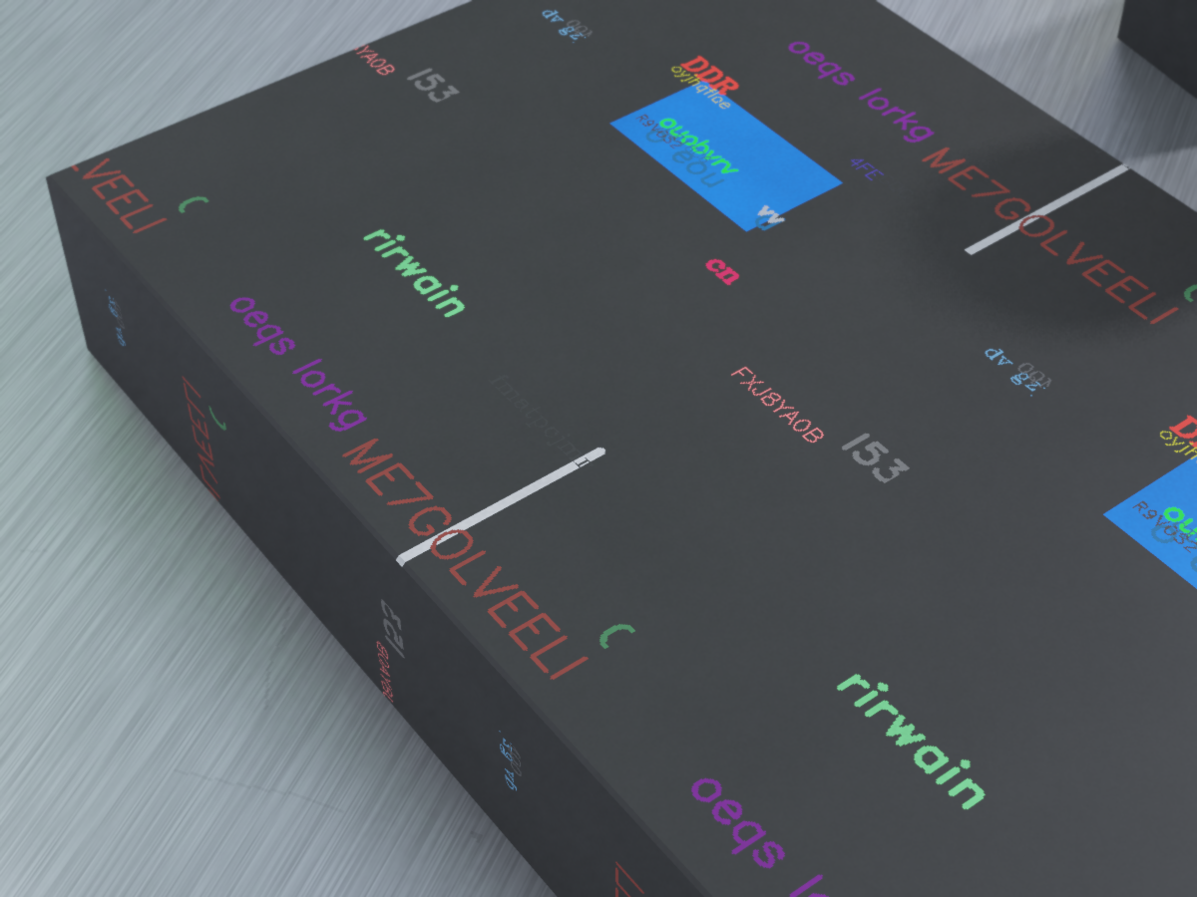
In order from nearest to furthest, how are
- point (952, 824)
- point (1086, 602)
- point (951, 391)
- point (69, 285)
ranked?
point (952, 824), point (1086, 602), point (951, 391), point (69, 285)

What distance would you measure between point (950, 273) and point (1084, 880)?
15.0 cm

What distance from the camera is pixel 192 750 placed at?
0.420 meters

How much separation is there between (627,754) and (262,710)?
105mm

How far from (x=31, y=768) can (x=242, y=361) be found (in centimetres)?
9.2

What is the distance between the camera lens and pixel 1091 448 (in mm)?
404

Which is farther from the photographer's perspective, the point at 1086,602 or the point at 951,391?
the point at 951,391

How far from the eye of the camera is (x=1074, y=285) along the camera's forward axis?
43.7cm

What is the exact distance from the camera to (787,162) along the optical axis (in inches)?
18.39

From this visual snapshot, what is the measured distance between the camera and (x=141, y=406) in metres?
0.485

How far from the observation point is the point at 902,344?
425mm

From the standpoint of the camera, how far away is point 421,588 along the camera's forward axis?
1.248ft

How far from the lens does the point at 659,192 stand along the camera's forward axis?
0.460 meters

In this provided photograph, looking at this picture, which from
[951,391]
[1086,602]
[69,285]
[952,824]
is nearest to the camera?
[952,824]

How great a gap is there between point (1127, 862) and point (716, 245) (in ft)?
0.549

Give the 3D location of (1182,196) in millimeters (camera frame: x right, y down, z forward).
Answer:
(153, -66, 544)

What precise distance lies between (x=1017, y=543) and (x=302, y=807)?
14.9 centimetres

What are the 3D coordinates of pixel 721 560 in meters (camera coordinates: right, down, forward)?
(0.023, 0.021, 0.384)

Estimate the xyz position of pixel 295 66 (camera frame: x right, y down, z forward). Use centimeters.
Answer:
(-8.6, -10.8, 58.6)

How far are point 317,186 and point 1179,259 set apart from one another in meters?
0.188

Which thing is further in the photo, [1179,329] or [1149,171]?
[1149,171]

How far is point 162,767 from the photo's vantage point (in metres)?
0.417
